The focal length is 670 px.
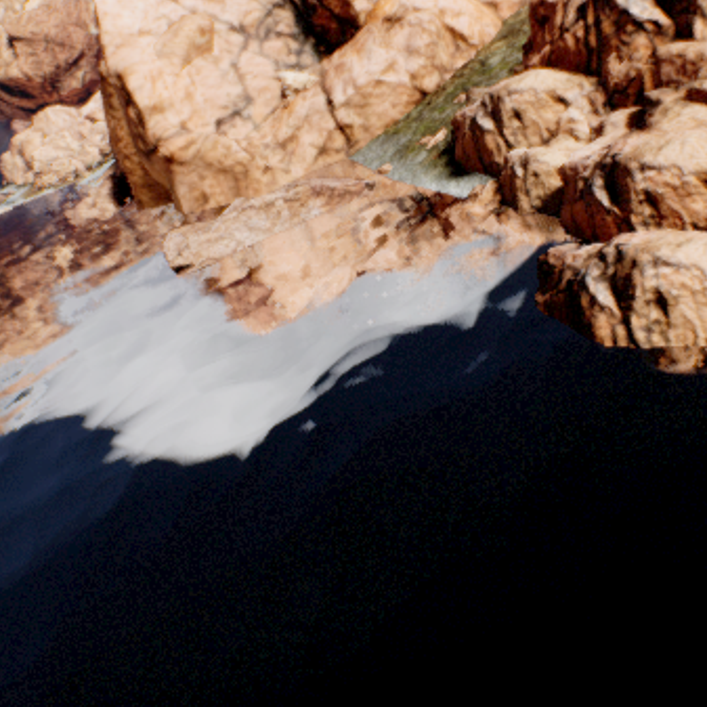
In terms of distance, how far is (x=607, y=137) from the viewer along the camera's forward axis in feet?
86.4

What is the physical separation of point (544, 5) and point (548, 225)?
1546 centimetres

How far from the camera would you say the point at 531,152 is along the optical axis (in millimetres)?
27920

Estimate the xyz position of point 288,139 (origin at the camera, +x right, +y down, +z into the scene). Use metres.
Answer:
(-5.12, -17.22, 52.13)

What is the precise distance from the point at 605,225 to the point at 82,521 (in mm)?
18727

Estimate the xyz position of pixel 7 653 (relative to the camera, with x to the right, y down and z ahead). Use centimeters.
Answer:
(-781, 666, 1697)

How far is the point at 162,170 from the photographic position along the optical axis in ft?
177

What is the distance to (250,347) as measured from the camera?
26624mm

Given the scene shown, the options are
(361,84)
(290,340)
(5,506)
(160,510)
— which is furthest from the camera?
(361,84)

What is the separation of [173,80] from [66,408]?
117 feet

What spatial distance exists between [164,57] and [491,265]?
40.8 metres

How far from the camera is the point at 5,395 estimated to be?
31.7 metres

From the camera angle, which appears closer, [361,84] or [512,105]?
[512,105]

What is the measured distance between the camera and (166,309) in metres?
34.2

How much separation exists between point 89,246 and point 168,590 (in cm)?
4430

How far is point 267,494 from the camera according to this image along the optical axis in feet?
60.1

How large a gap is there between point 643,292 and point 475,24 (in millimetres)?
41696

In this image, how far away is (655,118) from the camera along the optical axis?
925 inches

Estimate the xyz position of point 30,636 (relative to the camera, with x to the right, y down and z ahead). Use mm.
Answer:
(-7405, 6383, 17147)

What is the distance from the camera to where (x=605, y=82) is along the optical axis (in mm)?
27811

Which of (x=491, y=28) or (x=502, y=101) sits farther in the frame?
(x=491, y=28)

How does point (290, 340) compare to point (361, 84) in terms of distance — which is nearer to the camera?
point (290, 340)

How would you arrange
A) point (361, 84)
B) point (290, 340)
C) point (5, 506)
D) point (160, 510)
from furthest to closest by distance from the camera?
point (361, 84), point (290, 340), point (5, 506), point (160, 510)
